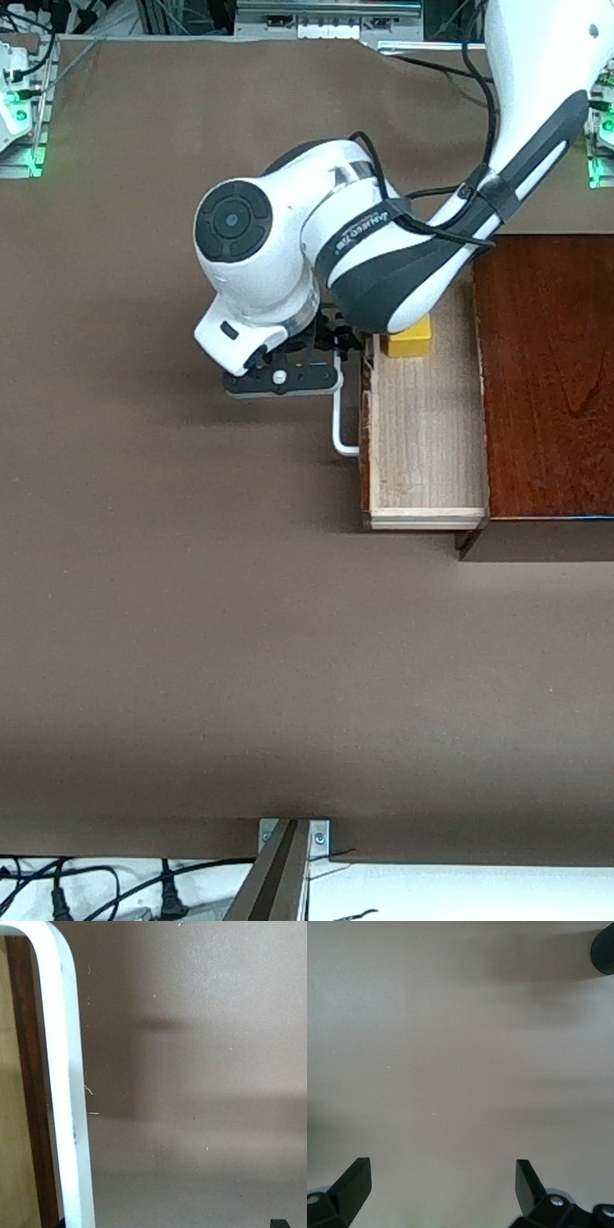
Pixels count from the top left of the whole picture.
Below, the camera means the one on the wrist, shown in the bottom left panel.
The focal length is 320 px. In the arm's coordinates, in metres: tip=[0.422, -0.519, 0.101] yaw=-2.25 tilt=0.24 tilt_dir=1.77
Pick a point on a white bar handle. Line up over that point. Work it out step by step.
White bar handle: pixel (67, 1111)
Where the gripper would land: (204, 1144)
Gap right in the picture ≈ -0.034 m
Gap up in the picture ≈ 0.070 m
Picture right, in the arm's axes = (cos(yaw), sin(yaw)) = (cos(-2.25), sin(-2.25)) = (-0.628, -0.778)
Picture up, in the arm's axes = (-sin(yaw), cos(yaw)) = (0.778, -0.628)
Move = gap right × picture right + gap up × picture up = -0.034 × (-0.628, -0.778) + 0.070 × (0.778, -0.628) = (0.076, -0.018) m
New position = tip + move = (0.422, -0.519) + (0.076, -0.018) = (0.498, -0.537) m
Length of the move = √(0.076² + (-0.018)²) = 0.078 m
Lined up before moving (within 0.02 m)? 0.078 ≥ 0.02, so no
